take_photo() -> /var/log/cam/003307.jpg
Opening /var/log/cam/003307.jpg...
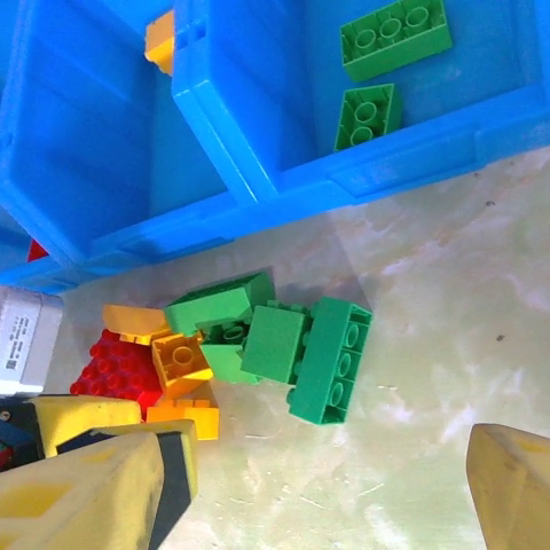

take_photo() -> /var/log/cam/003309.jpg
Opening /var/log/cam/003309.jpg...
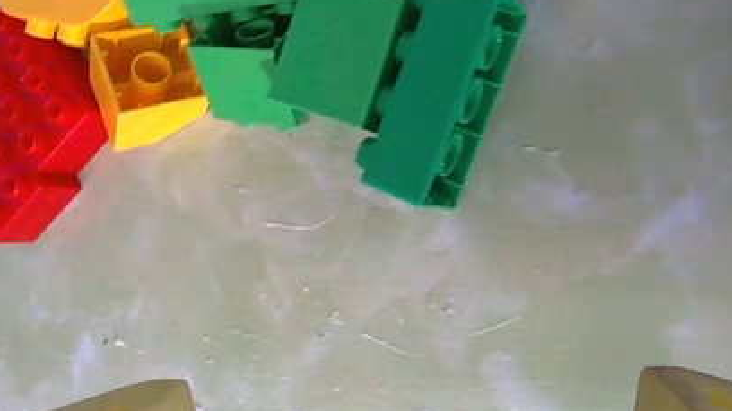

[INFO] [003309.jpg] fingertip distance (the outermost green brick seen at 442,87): 10.5 centimetres
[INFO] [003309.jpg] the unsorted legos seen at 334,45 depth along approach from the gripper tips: 12.1 centimetres
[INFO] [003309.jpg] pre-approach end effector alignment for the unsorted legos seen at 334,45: left 2.1 centimetres, up 1.2 centimetres
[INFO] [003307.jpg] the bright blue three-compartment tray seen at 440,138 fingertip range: 15.9 centimetres
